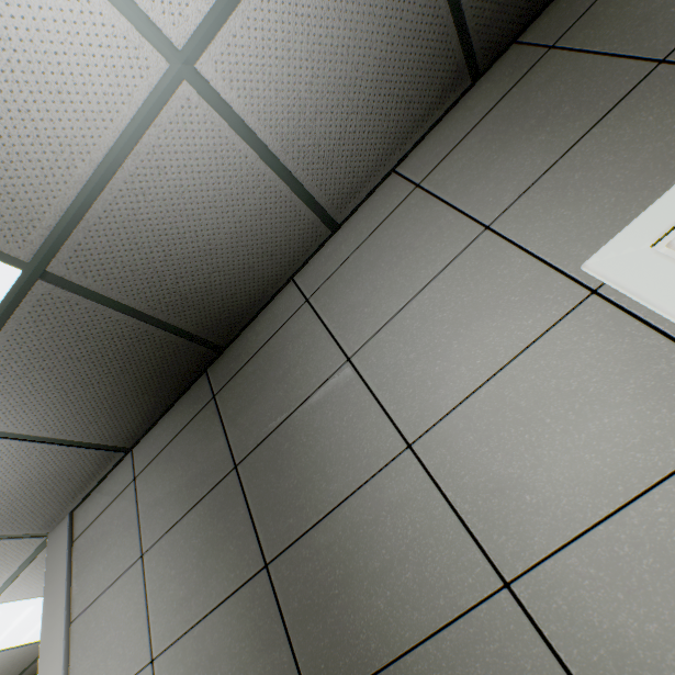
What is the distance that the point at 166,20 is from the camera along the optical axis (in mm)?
1159

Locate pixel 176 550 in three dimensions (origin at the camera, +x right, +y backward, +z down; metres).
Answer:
(-0.84, -1.80, 1.11)

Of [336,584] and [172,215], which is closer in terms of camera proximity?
[336,584]

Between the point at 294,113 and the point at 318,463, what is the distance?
1507 millimetres

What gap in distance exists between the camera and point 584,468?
1.01 meters

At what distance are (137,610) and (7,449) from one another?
1.13 meters

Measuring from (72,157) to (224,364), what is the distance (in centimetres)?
123

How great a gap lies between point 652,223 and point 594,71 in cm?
81

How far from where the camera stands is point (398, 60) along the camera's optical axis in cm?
157

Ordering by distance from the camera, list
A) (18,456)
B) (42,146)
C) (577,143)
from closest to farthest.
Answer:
(42,146) → (577,143) → (18,456)

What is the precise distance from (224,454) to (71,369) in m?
0.90

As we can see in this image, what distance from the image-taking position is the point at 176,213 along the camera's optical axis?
154 centimetres

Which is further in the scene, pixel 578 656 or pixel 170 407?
pixel 170 407

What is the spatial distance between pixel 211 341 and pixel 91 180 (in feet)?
3.28

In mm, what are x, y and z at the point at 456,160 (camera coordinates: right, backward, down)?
(568, -1709, -849)

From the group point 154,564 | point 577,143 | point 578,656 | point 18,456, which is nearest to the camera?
point 578,656

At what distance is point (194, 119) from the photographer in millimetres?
1361

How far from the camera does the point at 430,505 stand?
120 centimetres

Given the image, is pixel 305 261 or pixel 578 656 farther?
pixel 305 261

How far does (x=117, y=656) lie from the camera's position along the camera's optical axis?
1756mm

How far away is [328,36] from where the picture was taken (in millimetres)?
1394

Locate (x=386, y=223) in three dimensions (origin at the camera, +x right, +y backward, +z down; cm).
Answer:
(25, -181, -58)

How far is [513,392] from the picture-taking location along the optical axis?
3.91 ft
